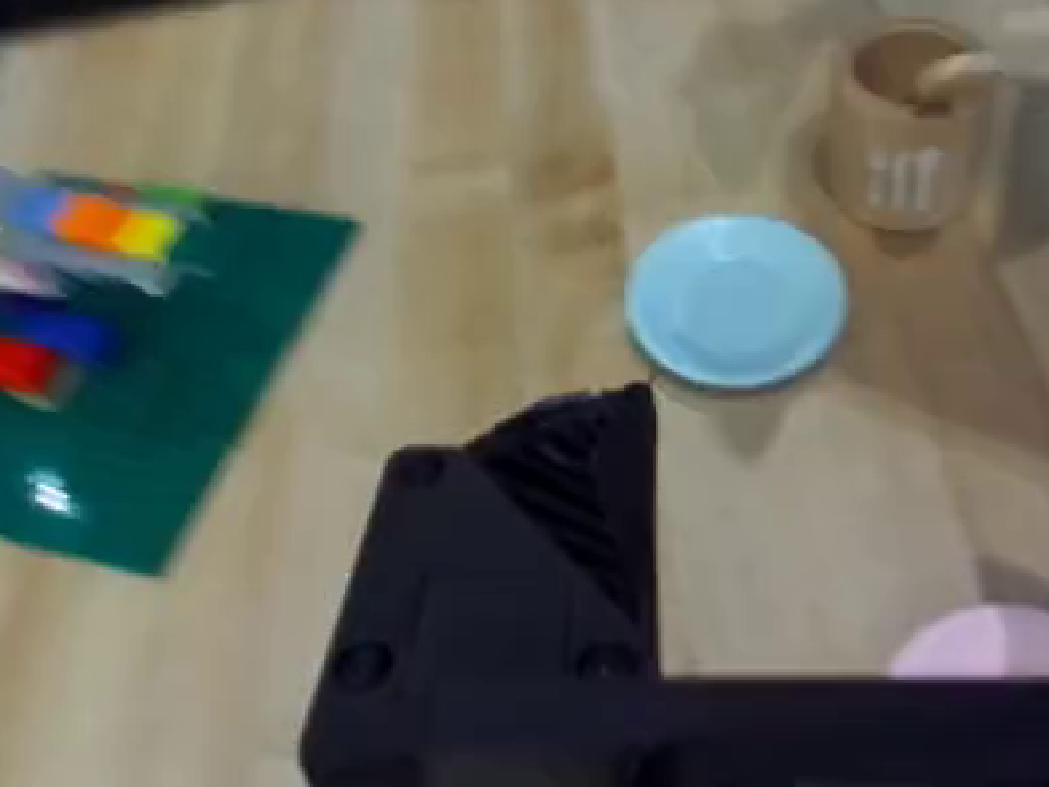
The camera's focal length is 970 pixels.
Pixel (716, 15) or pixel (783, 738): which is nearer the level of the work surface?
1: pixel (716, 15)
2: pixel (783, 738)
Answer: 1: pixel (716, 15)
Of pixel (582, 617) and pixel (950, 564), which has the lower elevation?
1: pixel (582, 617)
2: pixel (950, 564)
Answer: 2: pixel (950, 564)
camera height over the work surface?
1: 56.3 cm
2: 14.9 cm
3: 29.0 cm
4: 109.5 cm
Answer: 3: 29.0 cm
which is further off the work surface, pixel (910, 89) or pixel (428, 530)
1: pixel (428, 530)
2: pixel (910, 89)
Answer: 1: pixel (428, 530)
